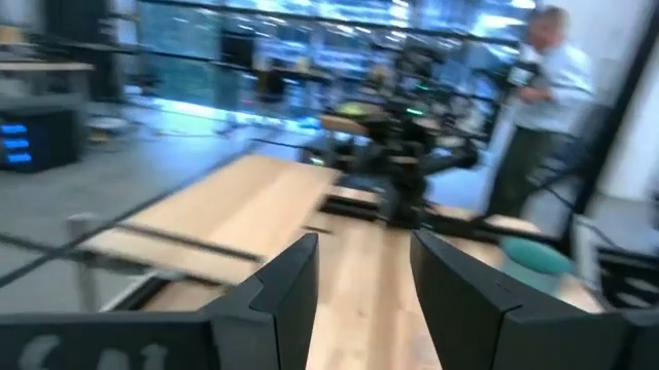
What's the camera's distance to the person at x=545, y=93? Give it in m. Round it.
1.84 metres
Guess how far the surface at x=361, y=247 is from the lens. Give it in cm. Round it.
70 centimetres
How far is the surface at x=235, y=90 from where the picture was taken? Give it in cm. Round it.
451 centimetres
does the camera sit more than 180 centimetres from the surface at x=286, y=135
Yes
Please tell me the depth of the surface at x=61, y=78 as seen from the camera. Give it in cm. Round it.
311 centimetres
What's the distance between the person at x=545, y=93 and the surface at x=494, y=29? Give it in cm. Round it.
183 centimetres
